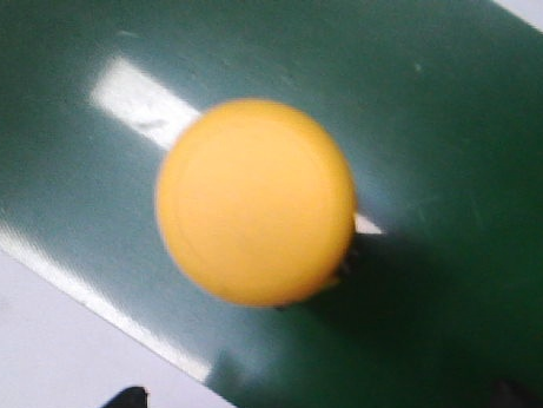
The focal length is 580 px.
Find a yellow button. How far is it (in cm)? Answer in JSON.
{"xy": [256, 205], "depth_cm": 8.5}
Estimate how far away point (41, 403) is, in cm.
25.9
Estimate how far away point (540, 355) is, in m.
0.181
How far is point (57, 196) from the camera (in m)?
0.186
